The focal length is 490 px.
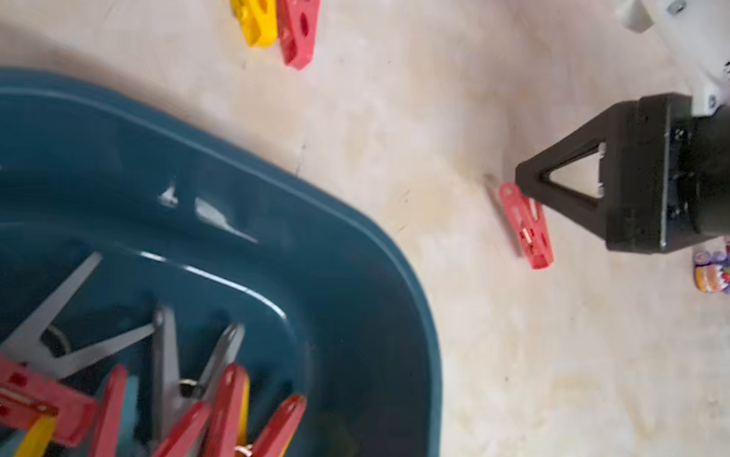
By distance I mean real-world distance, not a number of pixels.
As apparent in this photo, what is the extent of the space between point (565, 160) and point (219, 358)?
212 millimetres

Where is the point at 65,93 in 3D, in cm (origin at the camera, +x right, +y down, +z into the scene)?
(-6.5, -2.7, 10.8)

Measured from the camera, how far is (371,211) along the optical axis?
248mm

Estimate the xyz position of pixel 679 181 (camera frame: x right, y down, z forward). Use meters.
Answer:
(0.141, -0.019, 0.224)

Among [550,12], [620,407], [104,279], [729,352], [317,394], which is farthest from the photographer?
[729,352]

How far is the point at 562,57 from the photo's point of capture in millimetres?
419

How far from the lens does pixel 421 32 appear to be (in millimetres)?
304

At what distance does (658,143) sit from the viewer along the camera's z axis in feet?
0.711

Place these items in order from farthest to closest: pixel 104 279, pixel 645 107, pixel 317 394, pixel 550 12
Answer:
pixel 550 12, pixel 645 107, pixel 317 394, pixel 104 279

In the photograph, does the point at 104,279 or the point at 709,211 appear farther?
the point at 709,211

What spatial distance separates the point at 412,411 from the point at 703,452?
1.406 ft

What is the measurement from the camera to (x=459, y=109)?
311 millimetres

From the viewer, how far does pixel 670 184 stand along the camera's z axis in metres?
0.219

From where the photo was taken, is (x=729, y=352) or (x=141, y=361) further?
(x=729, y=352)

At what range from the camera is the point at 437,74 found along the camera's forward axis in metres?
0.305

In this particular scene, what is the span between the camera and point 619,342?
1.265 feet

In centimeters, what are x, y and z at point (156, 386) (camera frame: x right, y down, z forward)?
(-6.8, 4.8, 15.8)

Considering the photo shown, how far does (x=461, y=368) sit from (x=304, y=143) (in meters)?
0.139

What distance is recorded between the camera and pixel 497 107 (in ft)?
1.114

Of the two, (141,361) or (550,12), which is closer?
(141,361)

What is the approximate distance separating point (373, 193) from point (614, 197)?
0.374 feet

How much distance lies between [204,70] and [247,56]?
2.3 centimetres

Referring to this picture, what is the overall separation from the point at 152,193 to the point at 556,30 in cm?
38.5
